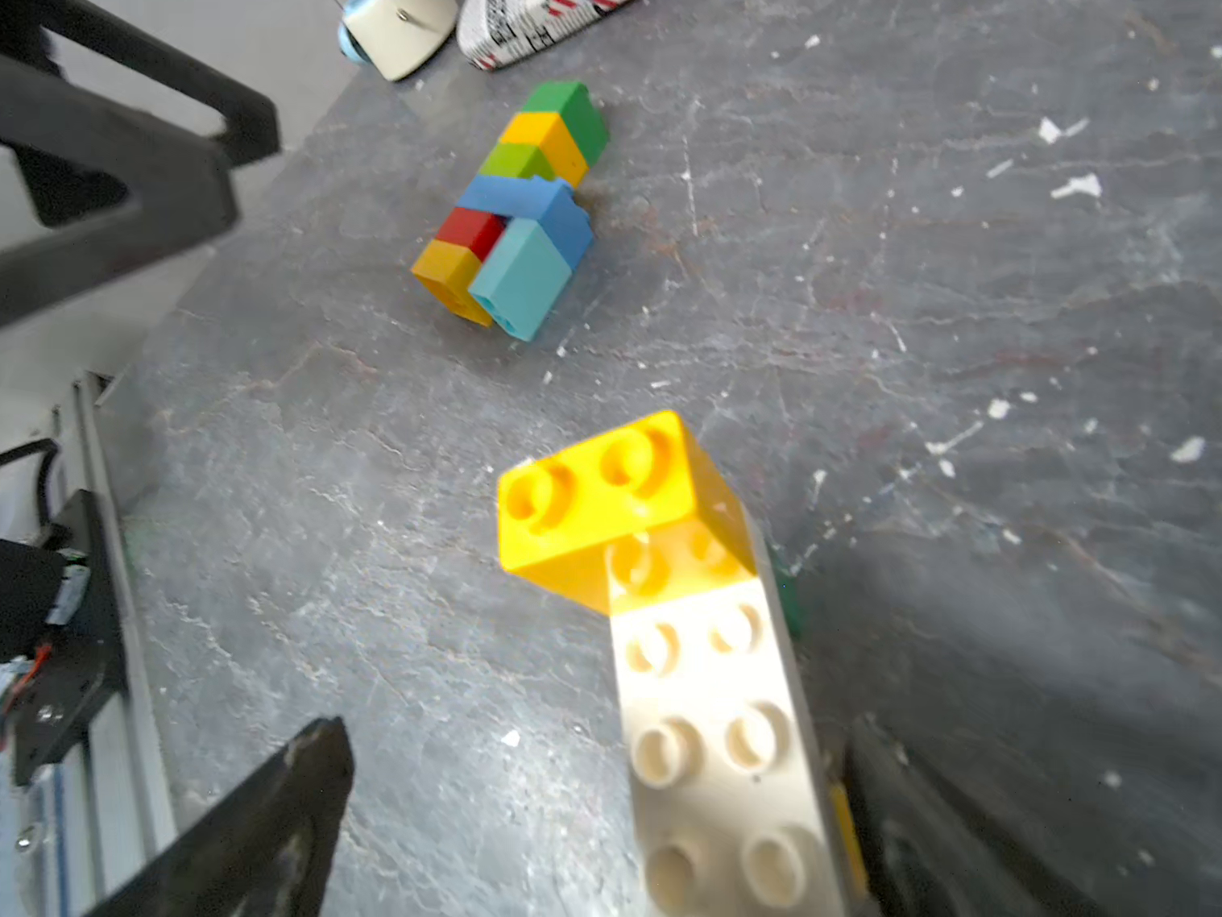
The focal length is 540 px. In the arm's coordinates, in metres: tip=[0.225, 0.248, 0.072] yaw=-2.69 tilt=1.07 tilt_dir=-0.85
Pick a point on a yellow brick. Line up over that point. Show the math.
Yellow brick: pixel (538, 129)
Going straight down, the gripper lands at: (607, 743)
Gap right in the image ≈ -0.049 m
Gap up in the image ≈ 0.244 m
Image right, in the arm's axes = (cos(yaw), sin(yaw)) = (cos(-2.69), sin(-2.69)) = (-0.900, -0.436)
Image up, in the arm's axes = (-sin(yaw), cos(yaw)) = (0.436, -0.900)
Move = gap right · image right + gap up · image up = -0.049 · (-0.900, -0.436) + 0.244 · (0.436, -0.900) = (0.150, -0.198) m
New position = tip + move = (0.225, 0.248) + (0.150, -0.198) = (0.375, 0.050) m
Length of the move = √(0.150² + (-0.198)²) = 0.248 m
Lined up to begin with (within 0.02 m)? 0.248 ≥ 0.02, so no
